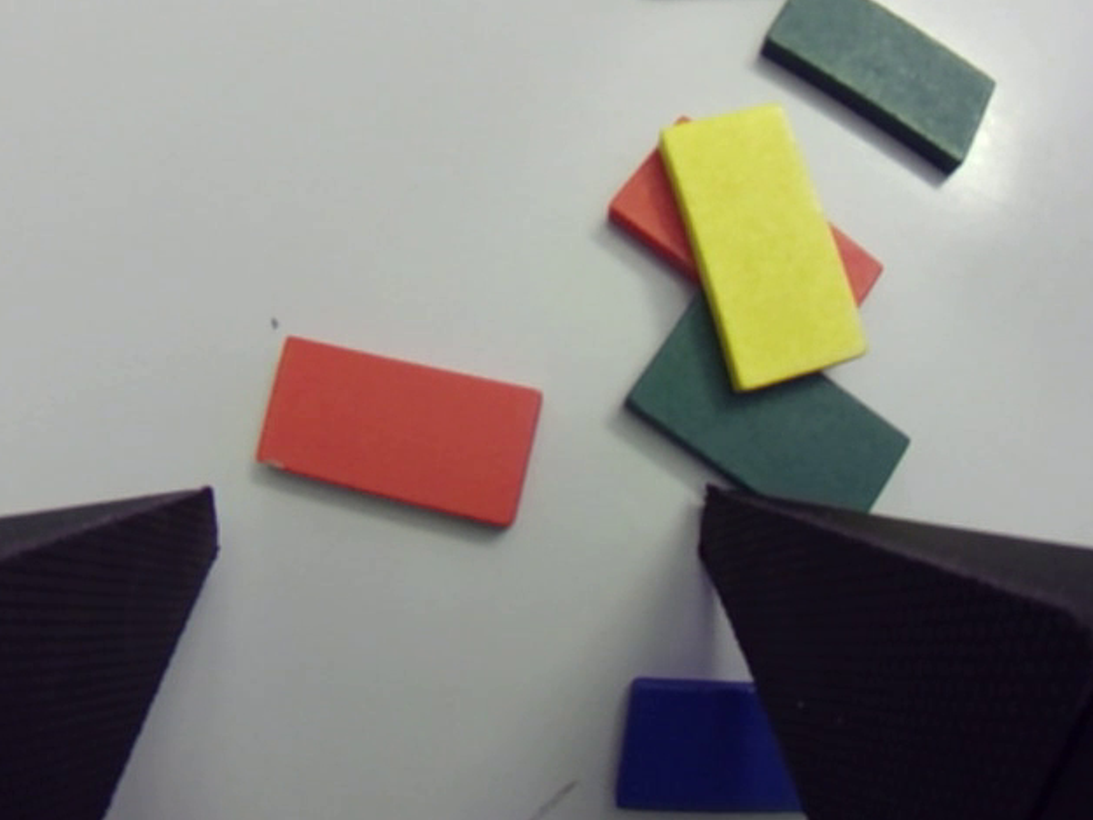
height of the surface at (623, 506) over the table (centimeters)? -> Its height is 0.0 centimetres.
